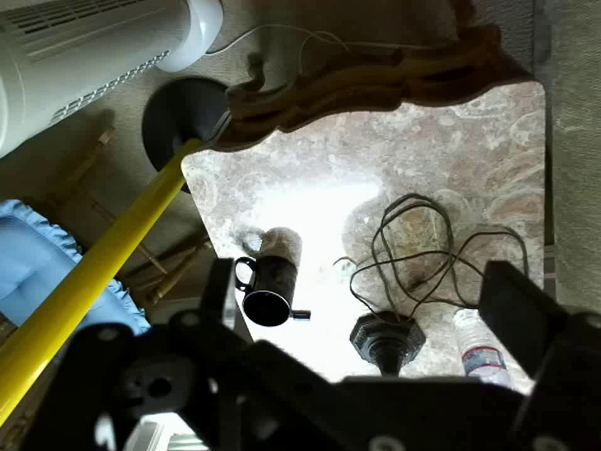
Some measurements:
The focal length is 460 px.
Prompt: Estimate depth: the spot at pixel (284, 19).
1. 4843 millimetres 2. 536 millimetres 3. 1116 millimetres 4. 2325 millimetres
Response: 3.

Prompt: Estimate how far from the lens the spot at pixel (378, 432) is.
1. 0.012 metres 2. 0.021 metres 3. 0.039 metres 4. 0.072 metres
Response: 4.

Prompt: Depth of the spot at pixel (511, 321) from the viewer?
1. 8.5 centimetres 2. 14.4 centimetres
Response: 2.

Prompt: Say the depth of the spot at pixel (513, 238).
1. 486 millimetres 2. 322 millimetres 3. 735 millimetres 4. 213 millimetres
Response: 3.

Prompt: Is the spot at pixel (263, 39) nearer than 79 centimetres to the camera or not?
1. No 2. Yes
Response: 1.

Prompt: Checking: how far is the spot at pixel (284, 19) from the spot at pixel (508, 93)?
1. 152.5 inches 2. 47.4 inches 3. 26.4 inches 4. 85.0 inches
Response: 3.

